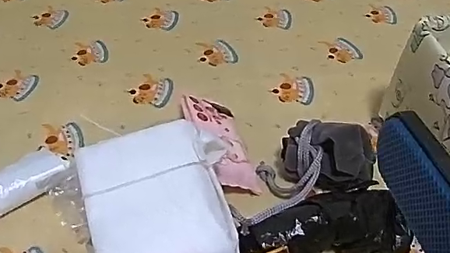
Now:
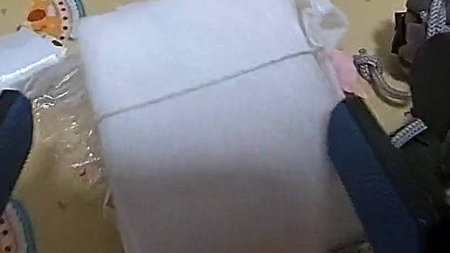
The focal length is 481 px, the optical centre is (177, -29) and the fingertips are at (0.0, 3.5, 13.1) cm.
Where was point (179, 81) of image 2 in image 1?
[126, 178]
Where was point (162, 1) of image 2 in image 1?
[120, 138]
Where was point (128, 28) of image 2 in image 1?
[100, 151]
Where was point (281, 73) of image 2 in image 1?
[180, 174]
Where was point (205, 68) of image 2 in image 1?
[140, 171]
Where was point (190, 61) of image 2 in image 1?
[132, 168]
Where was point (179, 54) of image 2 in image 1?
[126, 165]
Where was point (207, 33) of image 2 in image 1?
[142, 154]
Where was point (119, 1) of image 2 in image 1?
[99, 137]
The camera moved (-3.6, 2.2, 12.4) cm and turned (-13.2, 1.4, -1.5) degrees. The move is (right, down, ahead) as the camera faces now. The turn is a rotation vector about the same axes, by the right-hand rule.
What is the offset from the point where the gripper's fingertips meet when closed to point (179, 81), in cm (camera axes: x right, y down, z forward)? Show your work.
In image 1: (126, 178)
Lens distortion: too large to triangulate
Depth by eye ≈ 12.7 cm
Right of the camera = (x − centre x) × depth ÷ focal length = (179 − 177) × 12.7 ÷ 481 = 0.1 cm
Down from the camera = (y − centre y) × depth ÷ focal length = (81 − (-29)) × 12.7 ÷ 481 = 2.9 cm
Offset = (right, down, depth) − fingertips = (0.1, 2.9, 12.7) − (0.0, 3.5, 13.1) = (0.1, -0.6, -0.4) cm
Would the fingertips close on that exact spot? yes
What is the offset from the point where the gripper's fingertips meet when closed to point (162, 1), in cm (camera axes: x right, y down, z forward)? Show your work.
In image 1: (120, 138)
Lens distortion: too large to triangulate
Depth by eye ≈ 14.5 cm
Right of the camera = (x − centre x) × depth ÷ focal length = (162 − 177) × 14.5 ÷ 481 = -0.5 cm
Down from the camera = (y − centre y) × depth ÷ focal length = (1 − (-29)) × 14.5 ÷ 481 = 0.9 cm
Offset = (right, down, depth) − fingertips = (-0.5, 0.9, 14.5) − (0.0, 3.5, 13.1) = (-0.5, -2.6, 1.4) cm
Would the fingertips close on that exact spot? no
